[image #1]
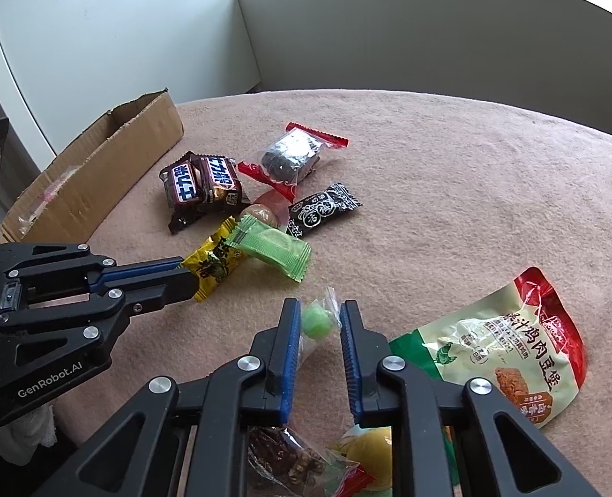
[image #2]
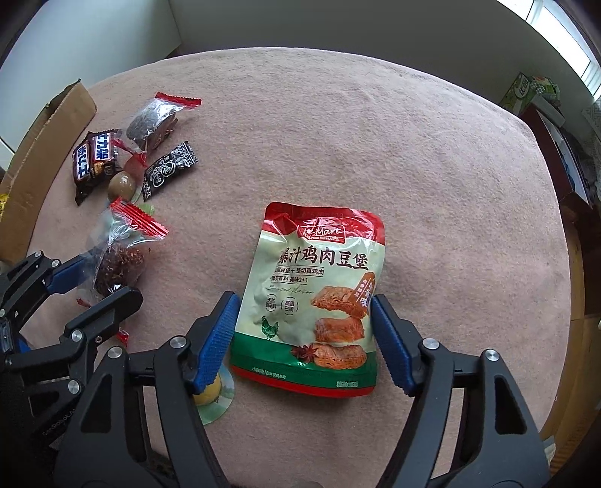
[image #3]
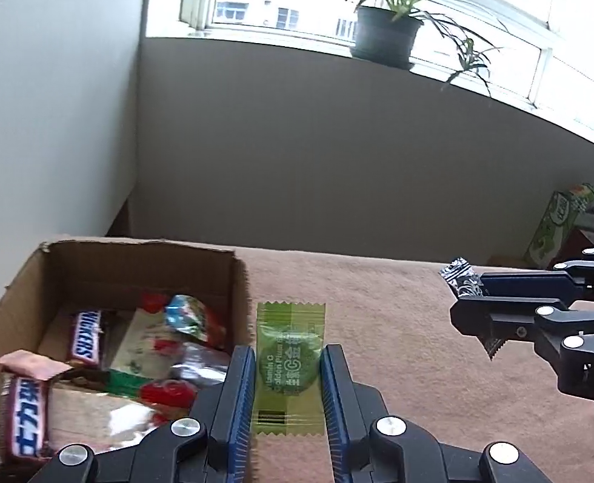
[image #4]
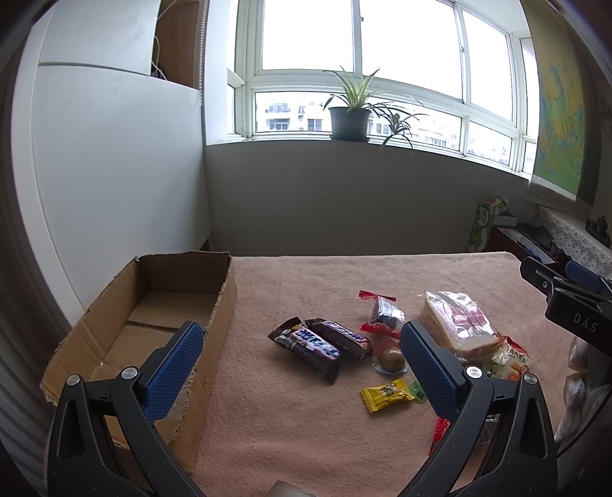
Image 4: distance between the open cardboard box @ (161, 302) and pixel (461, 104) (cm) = 202.9
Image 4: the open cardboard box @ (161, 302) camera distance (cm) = 29.4
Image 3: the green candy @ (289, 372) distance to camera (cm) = 11.6
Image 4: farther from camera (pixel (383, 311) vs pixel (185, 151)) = pixel (185, 151)
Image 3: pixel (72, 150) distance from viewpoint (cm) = 41.1
